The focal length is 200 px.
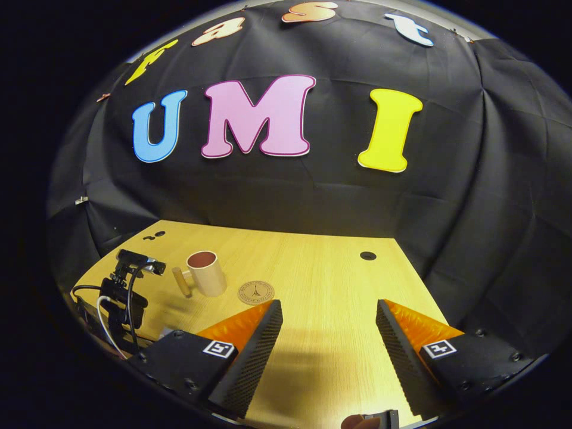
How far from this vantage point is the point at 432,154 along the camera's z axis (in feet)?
1.450

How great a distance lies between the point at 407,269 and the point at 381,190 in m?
0.289

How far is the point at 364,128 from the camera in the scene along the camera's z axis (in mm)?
468

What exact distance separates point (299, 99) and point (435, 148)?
45.6cm

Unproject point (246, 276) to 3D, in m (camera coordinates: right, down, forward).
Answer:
(-0.109, 0.181, 0.471)

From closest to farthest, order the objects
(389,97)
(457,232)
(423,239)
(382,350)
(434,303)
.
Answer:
(382,350) → (434,303) → (389,97) → (457,232) → (423,239)

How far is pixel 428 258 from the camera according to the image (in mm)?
602

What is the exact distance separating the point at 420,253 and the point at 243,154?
2.522ft

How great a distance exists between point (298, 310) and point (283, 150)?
0.483 m

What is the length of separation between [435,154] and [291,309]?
646 mm

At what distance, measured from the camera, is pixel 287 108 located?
0.479 metres

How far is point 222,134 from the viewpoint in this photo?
1.779 ft

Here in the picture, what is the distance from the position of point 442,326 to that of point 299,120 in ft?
1.899

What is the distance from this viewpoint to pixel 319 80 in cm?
42.4

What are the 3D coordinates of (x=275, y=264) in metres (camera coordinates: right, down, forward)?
(-0.033, 0.157, 0.516)

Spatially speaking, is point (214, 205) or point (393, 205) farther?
point (214, 205)

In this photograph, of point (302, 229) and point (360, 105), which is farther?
point (302, 229)

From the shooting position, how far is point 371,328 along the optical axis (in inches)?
11.09

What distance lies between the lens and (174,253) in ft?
1.825

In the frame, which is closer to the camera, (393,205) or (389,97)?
(389,97)

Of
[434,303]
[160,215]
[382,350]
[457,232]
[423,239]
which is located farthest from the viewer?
[160,215]

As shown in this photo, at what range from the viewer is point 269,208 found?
0.652m

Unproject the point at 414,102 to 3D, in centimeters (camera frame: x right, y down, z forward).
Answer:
(36.0, -39.8, 38.3)
